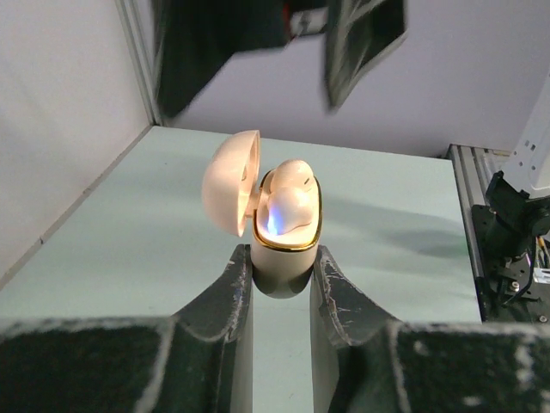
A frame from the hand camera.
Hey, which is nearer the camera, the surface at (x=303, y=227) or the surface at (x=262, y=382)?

The surface at (x=262, y=382)

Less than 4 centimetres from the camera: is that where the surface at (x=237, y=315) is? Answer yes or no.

No

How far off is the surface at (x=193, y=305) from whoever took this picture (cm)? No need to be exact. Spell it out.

Nine centimetres

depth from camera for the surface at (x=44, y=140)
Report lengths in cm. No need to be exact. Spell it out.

Sixty-five centimetres

